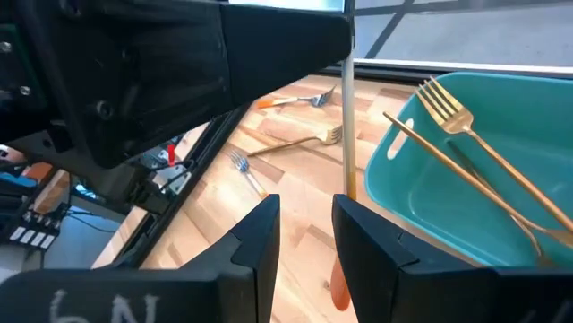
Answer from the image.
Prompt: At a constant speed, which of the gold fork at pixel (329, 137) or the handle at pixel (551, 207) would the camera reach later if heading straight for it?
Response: the gold fork

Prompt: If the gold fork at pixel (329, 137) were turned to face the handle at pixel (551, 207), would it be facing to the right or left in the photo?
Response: right

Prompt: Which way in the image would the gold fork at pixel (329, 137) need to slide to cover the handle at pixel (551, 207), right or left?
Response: right

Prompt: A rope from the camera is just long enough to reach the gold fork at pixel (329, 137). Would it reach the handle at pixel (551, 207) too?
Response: yes

